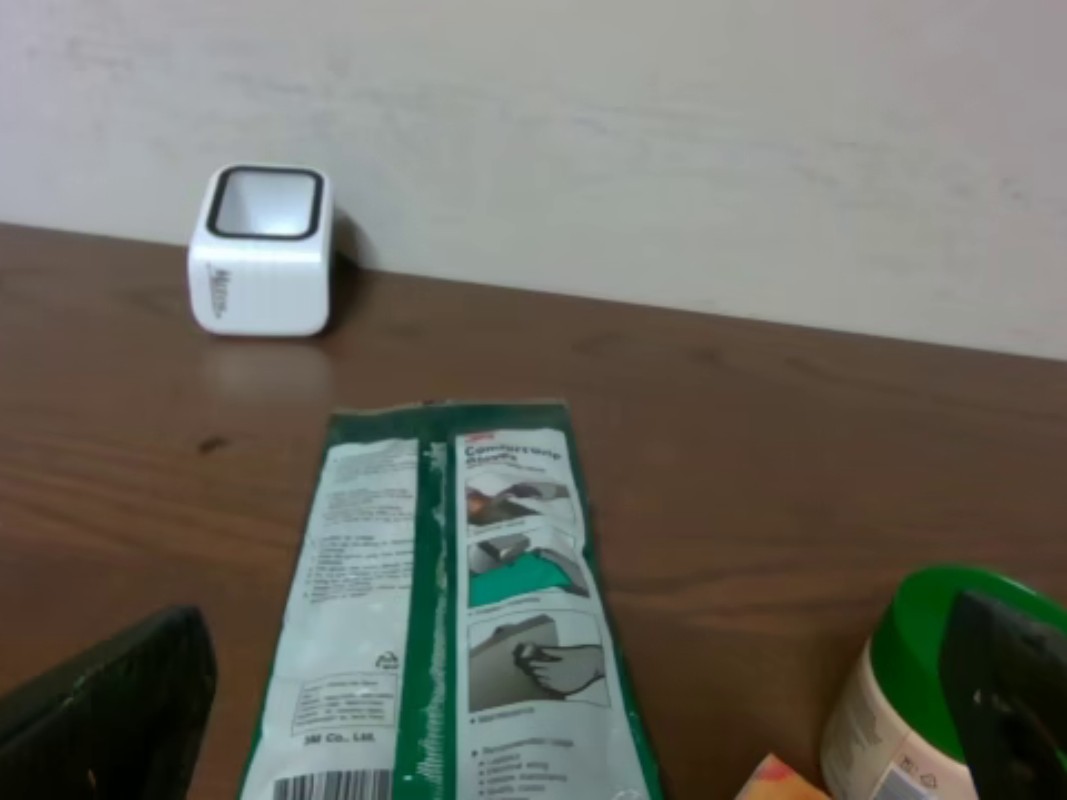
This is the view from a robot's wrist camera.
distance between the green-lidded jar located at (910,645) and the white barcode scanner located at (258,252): 0.434 meters
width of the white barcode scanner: 0.089 meters
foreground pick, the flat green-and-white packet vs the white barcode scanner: the flat green-and-white packet
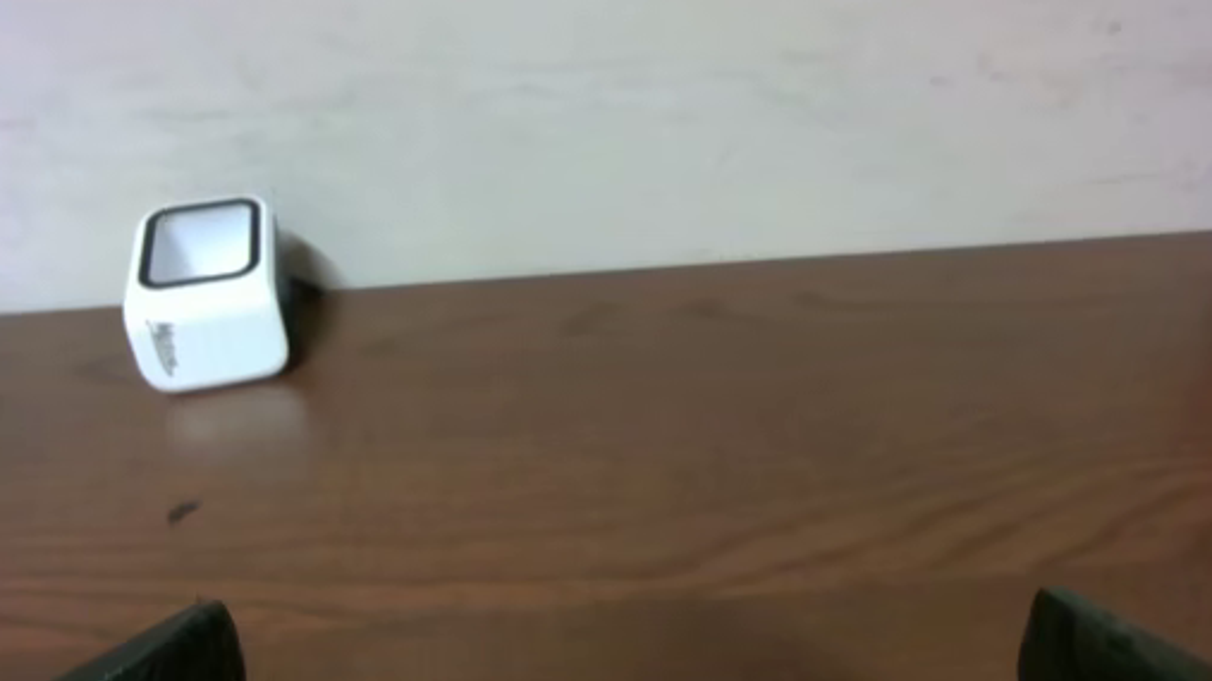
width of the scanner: 0.087 meters
